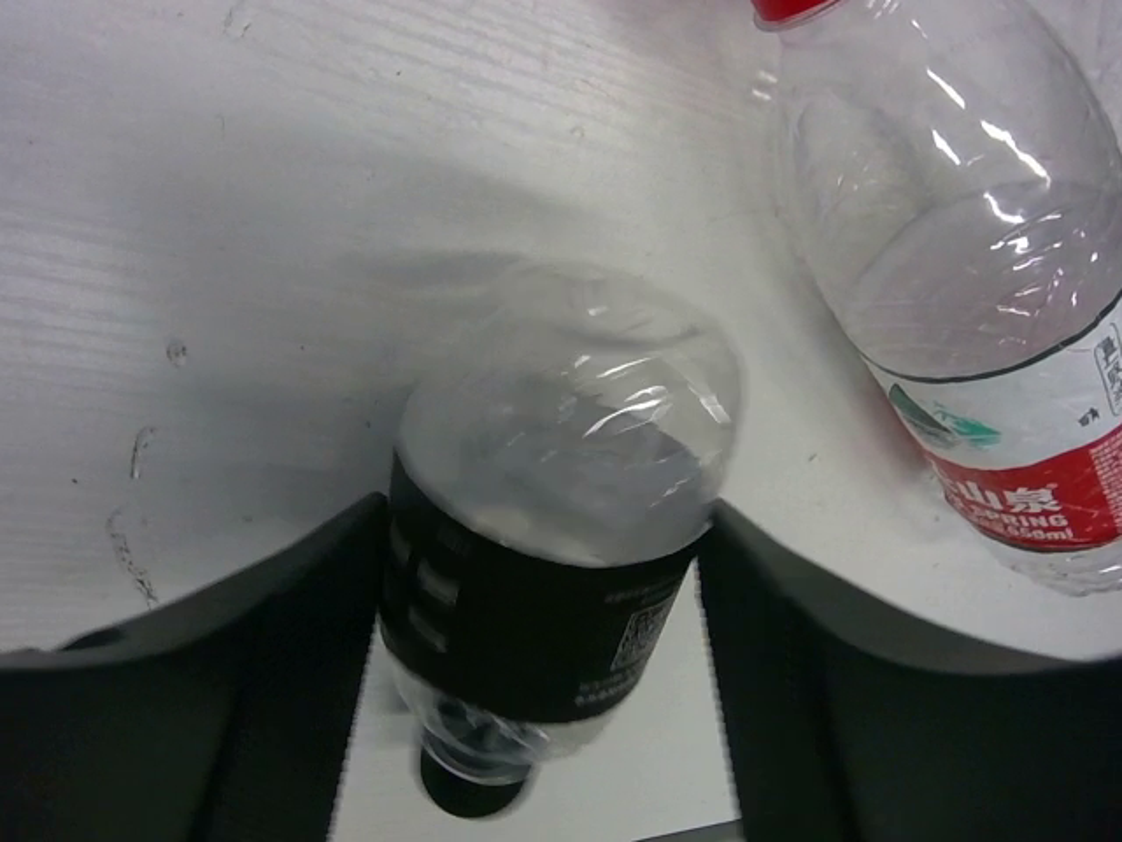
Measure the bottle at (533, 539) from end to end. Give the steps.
Real size ≈ 13.4 cm
Edges: (448, 809), (617, 274)
Size in the image = √((617 - 448)² + (809 - 274)²) = 561 px
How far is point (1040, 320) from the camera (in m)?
0.140
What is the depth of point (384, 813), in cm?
20.1
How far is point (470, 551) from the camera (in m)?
0.112
